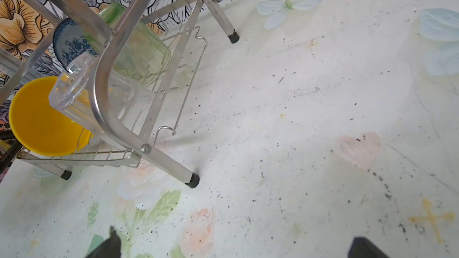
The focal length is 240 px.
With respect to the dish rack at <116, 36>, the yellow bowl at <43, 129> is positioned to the left in the frame.
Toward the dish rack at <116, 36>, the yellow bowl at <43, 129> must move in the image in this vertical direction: up.
